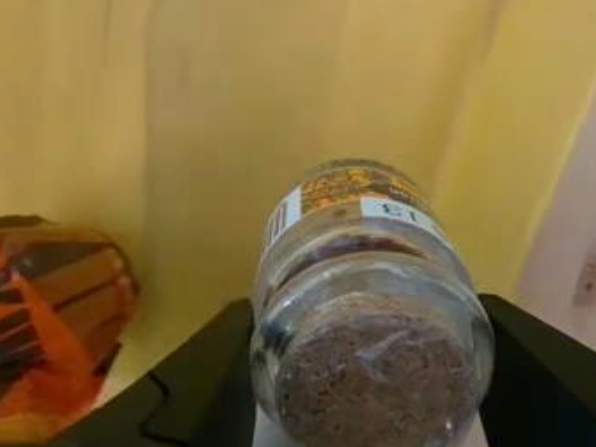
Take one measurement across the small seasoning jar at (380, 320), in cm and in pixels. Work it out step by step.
Physical size ≈ 3.4 cm
Edge pixels: (256, 320), (486, 320)
Size in the image = 486 - 256 = 230 px
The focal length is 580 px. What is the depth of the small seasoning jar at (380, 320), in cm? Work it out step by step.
Depth = focal length · physical size / size in the image = 580 · 3.4 / 230 = 8.6 cm
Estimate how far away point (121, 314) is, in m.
0.17
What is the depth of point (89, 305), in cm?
16.4
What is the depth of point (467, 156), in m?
0.18
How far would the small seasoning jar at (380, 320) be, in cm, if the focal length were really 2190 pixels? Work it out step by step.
Depth = focal length · physical size / size in the image = 2190 · 3.4 / 230 = 32.4 cm
